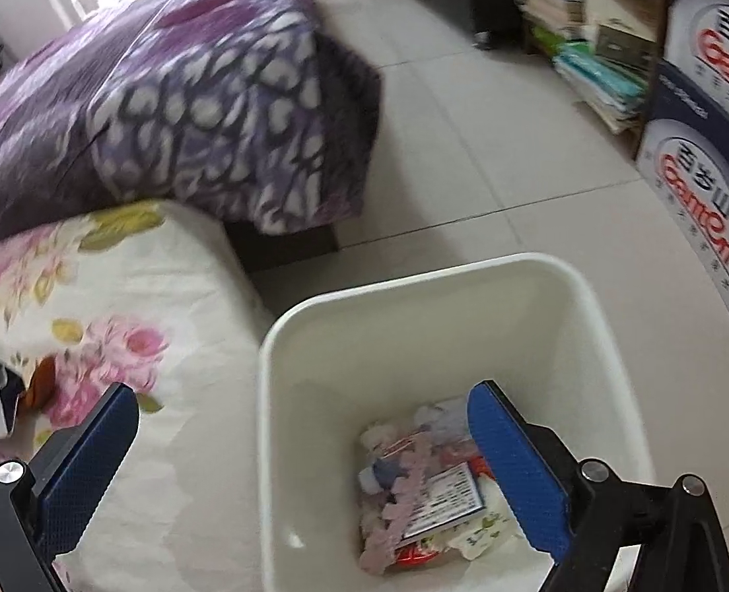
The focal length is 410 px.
Distance from camera to the surface at (317, 40): does it exceed 17 centimetres? yes
Is the surface at (425, 68) farther from the camera than the surface at (294, 129)? yes
How far back from the surface at (372, 533) is the surface at (587, 20) along the optical axis? ~22.2 centimetres
how far is it the surface at (587, 20) to the surface at (425, 68) ~45.5 centimetres
How far is the surface at (317, 40) located from the surface at (273, 222)? ~21.8 centimetres
For this image, determine the depth of the surface at (406, 18). ~116.2 centimetres
depth of the surface at (273, 222) ~41.4 centimetres
